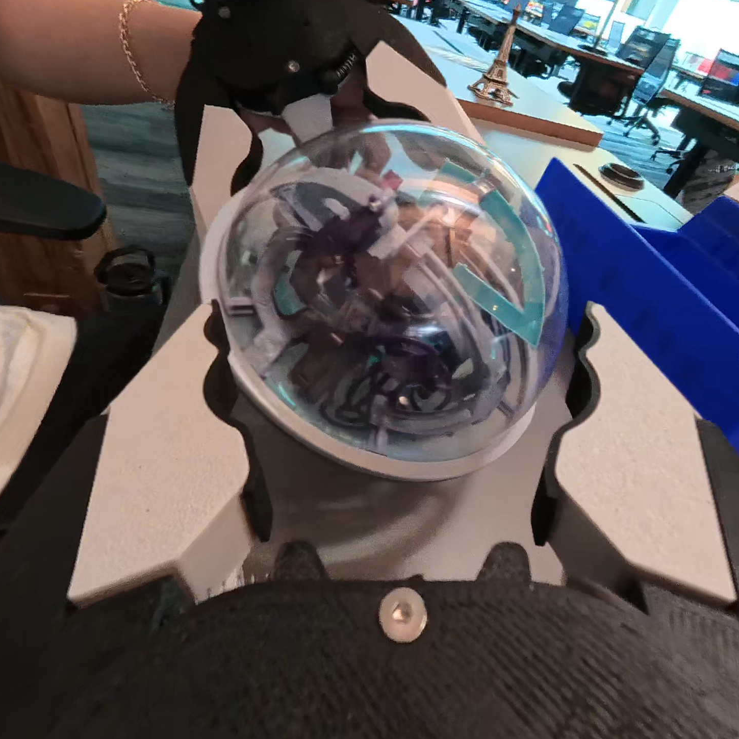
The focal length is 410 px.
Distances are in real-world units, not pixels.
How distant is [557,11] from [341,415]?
5644mm

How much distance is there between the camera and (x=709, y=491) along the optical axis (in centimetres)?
6.6

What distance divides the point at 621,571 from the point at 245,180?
0.215 m

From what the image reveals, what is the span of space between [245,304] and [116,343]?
0.817 ft

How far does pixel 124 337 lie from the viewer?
13.62 inches

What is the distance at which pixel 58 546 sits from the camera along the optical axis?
2.65 inches

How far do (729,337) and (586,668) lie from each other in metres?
0.236

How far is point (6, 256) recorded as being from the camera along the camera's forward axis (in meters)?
0.857

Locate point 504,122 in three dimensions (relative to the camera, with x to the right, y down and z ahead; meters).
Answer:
(0.285, -0.522, 0.787)

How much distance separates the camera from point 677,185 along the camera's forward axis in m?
2.097

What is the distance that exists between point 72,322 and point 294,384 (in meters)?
0.307

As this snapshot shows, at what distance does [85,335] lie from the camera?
341mm

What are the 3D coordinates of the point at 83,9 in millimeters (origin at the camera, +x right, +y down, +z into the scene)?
(-197, -253, 278)

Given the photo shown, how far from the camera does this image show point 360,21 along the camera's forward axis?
188 millimetres

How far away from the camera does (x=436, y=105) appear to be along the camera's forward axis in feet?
0.623

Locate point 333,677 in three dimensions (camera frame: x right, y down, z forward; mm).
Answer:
(-3, 33, 49)

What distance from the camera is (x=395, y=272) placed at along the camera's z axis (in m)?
0.133

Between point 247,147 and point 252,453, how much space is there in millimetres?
173
